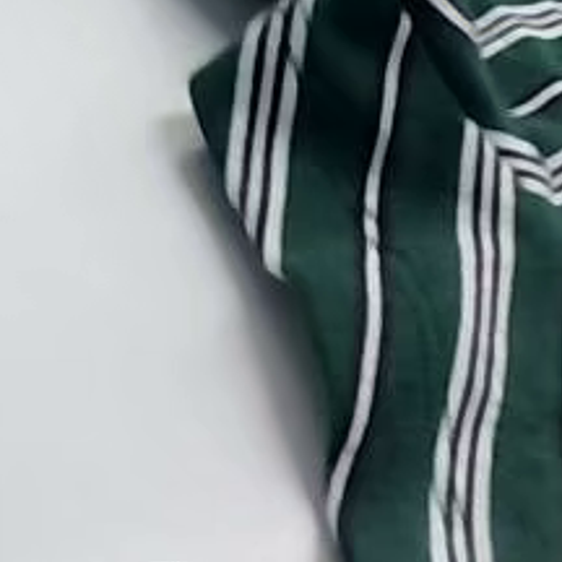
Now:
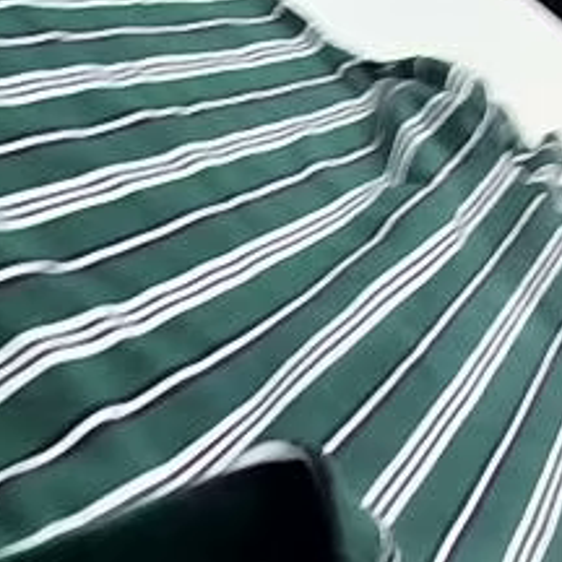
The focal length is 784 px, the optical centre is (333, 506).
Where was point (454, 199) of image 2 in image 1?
out of view
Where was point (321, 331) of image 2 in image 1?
out of view
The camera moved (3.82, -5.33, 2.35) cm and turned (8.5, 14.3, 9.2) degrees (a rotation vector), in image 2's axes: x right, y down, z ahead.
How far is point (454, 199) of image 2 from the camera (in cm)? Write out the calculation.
Same point in image 1: out of view, so can't triangulate
Depth by eye ~ 33.8 cm
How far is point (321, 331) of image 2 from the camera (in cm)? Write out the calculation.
Same point in image 1: out of view, so can't triangulate
Depth by eye ~ 22.6 cm
